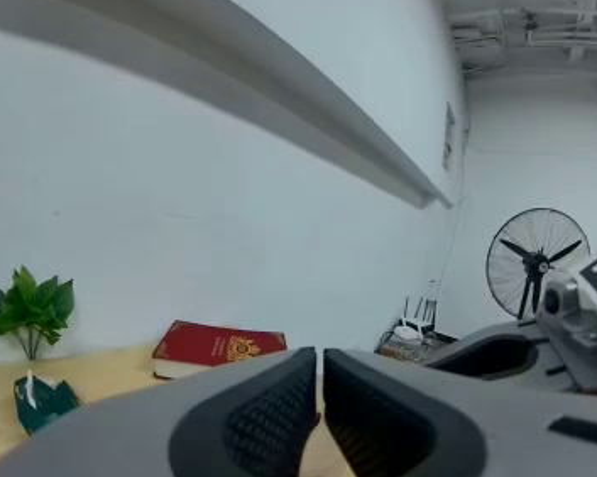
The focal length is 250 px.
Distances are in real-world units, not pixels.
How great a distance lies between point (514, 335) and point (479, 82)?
3492mm

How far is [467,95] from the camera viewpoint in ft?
7.839

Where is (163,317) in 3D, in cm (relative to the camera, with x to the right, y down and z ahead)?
(-33.5, 19.6, 58.9)

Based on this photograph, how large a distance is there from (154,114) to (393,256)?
5.222 feet

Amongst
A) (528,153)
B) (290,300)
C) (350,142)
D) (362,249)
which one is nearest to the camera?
(290,300)

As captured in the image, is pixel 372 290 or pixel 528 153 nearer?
pixel 372 290

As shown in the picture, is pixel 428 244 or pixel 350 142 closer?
pixel 350 142

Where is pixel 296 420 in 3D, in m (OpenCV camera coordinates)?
(-0.002, 0.068, 0.085)

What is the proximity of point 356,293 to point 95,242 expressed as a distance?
119.3 cm

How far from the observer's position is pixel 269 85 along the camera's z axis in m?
0.686

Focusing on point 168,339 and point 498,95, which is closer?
point 168,339

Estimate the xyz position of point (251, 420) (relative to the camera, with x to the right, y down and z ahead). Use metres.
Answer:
(-0.015, 0.053, 0.067)

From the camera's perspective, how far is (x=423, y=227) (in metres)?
2.147

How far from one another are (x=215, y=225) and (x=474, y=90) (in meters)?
3.315

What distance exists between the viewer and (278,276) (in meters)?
0.873

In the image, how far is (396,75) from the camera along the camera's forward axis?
95.1cm

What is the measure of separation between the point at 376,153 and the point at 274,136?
69.3cm

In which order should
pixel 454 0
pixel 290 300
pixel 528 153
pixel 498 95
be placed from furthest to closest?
pixel 498 95, pixel 528 153, pixel 454 0, pixel 290 300

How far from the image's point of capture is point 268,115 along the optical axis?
2.331ft

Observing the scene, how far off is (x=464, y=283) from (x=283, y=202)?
97.37 inches

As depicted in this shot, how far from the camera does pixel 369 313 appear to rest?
1552 mm

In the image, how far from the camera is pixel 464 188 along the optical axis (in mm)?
2440

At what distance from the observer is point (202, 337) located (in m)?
0.567
